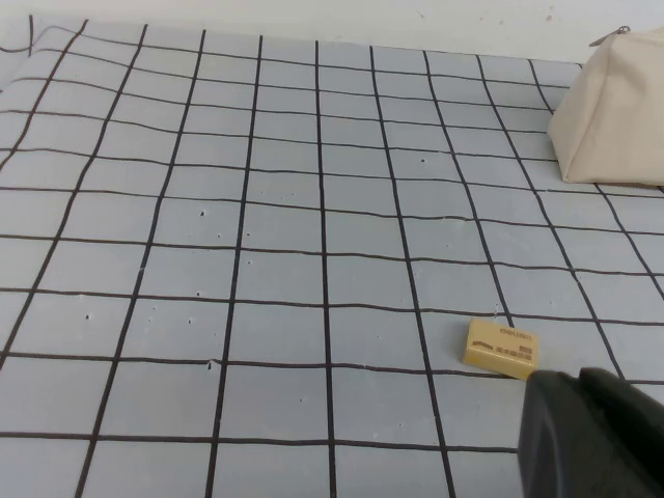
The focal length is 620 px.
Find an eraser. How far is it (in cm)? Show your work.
Pixel: (499, 348)
Edges: (468, 340), (536, 359)
Span in pixels = √((536 − 468)² + (359 − 340)²) = 71 px
Real span ≈ 3.2 cm
Distance from the camera = focal length × real span ÷ span in pixels = 620 × 3.2 ÷ 71 = 27.9 cm
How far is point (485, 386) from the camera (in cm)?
29.2
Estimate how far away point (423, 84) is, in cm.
51.8
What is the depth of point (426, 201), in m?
0.397
